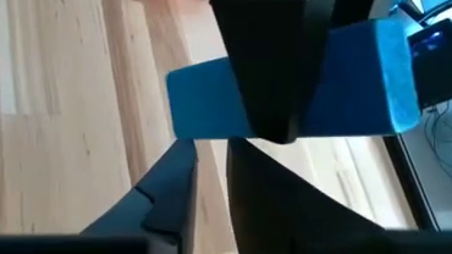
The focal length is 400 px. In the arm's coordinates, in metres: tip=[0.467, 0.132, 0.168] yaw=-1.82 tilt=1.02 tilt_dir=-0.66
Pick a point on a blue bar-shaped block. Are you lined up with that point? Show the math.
Blue bar-shaped block: pixel (363, 104)
Spot straight below the gripper: (215, 153)
Error right in the picture ≈ 0.017 m
Error up in the picture ≈ 0.004 m
Picture right, in the arm's axes = (cos(yaw), sin(yaw)) = (cos(-1.82), sin(-1.82)) = (-0.247, -0.969)
Picture up, in the arm's axes = (-sin(yaw), cos(yaw)) = (0.969, -0.247)
Move = error right × picture right + error up × picture up = 0.017 × (-0.247, -0.969) + 0.004 × (0.969, -0.247) = (0.000, -0.017) m
Goal = tip + move = (0.467, 0.132) + (0.000, -0.017) = (0.467, 0.115) m
Distance to move = √(0.000² + (-0.017)²) = 0.017 m
Lined up (within 0.02 m)? 0.017 < 0.02, so yes
